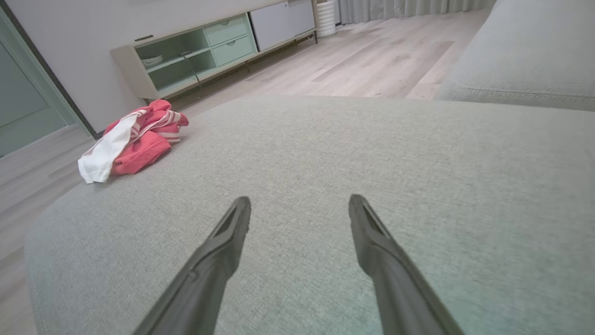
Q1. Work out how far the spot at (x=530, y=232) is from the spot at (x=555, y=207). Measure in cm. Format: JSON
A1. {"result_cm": 2.9}

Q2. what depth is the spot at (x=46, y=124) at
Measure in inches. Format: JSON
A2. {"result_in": 89.2}

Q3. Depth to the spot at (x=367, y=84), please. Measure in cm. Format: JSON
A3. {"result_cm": 149.0}

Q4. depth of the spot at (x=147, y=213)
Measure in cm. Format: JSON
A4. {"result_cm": 25.8}

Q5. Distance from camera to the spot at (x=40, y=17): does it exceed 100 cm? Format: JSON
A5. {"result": true}

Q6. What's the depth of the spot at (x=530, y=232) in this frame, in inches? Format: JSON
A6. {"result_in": 5.4}

